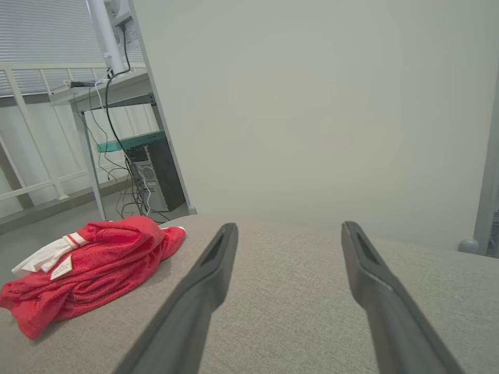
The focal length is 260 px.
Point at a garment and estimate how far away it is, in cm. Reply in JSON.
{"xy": [94, 264], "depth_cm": 30.8}
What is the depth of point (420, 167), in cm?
56.3
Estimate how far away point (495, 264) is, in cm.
31.0
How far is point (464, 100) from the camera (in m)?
0.483
